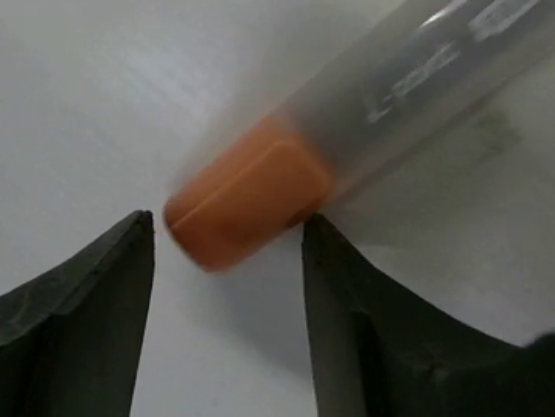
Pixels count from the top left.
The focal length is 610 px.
(1) What width must the gripper clear to close on the cap at column 269, row 182?
Solution: 0.021 m
(2) I'm curious how long the cap at column 269, row 182 is.
Solution: 0.036 m
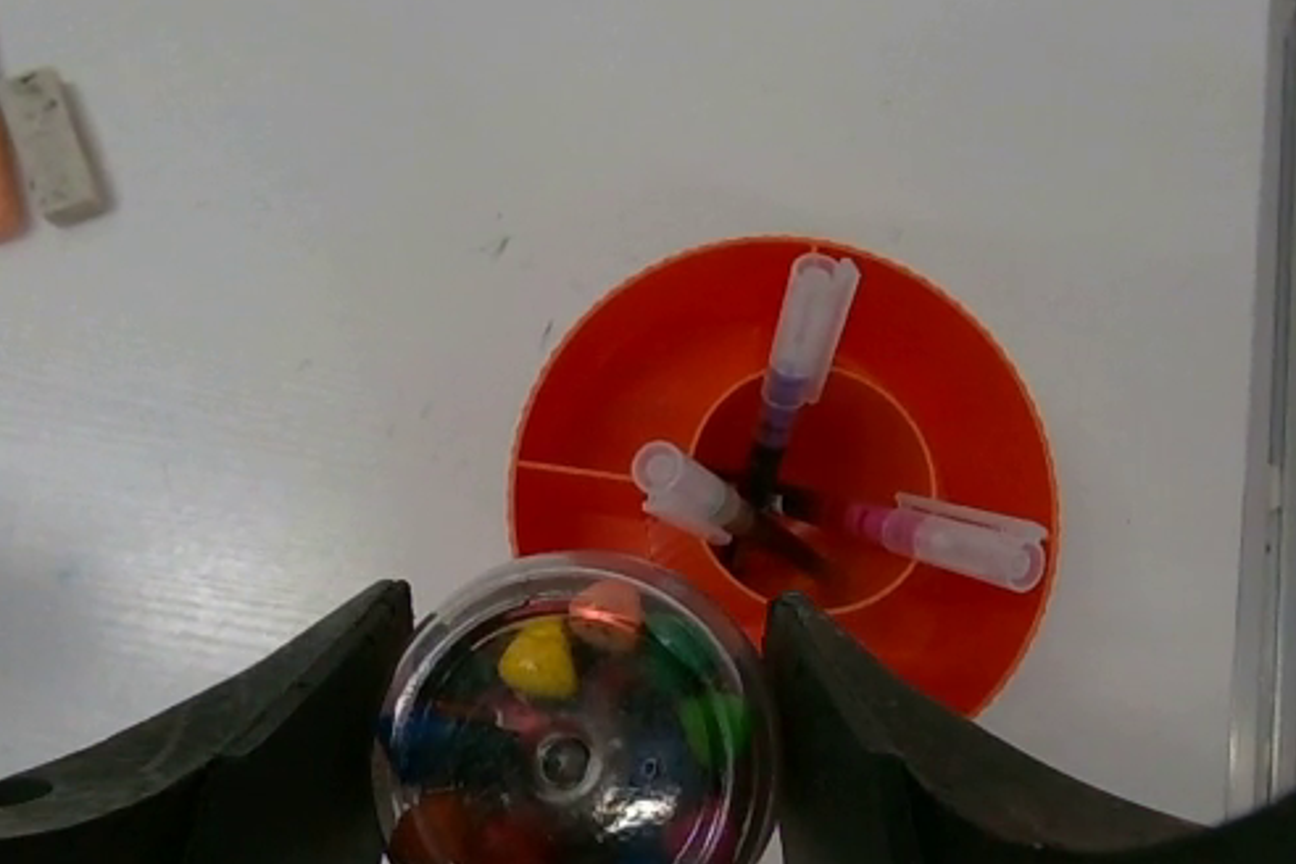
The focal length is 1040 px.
(3) What width must the gripper clear to close on the small white block at column 56, row 167?
Solution: 0.022 m
(4) I'm curious how long the small white block at column 56, row 167 is.
Solution: 0.057 m
